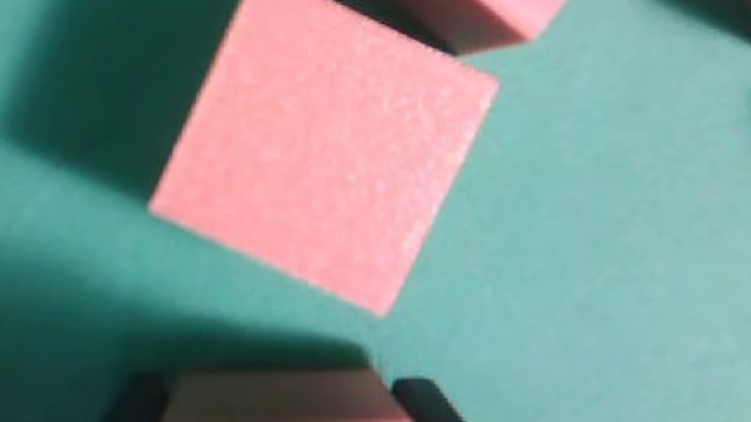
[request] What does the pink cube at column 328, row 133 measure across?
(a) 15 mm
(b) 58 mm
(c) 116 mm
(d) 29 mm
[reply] (d)
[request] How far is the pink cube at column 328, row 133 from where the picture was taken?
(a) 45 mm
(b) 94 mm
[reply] (b)
